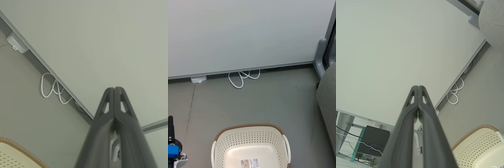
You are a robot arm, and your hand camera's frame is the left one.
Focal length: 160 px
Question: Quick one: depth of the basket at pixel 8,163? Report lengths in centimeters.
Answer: 48.4 centimeters.

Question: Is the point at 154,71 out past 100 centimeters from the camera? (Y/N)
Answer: N.

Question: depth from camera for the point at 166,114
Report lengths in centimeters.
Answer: 80.3 centimeters.

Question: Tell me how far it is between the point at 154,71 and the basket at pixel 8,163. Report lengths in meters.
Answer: 0.622 meters.

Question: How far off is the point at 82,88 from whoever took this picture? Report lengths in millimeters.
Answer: 831 millimeters.

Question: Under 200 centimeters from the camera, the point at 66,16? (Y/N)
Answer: Y.

